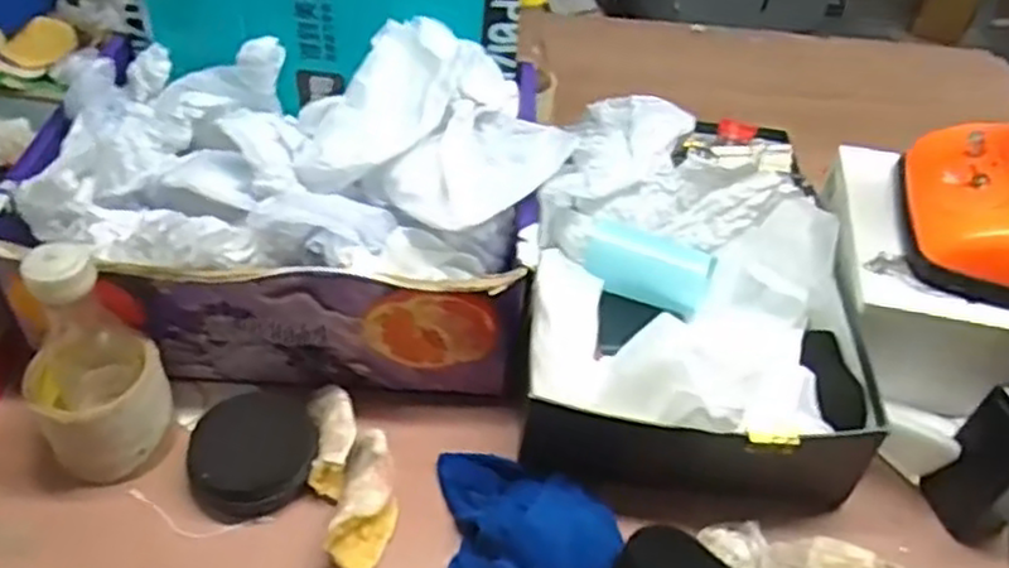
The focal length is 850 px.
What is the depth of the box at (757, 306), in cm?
73.2
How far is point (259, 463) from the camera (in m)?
0.623
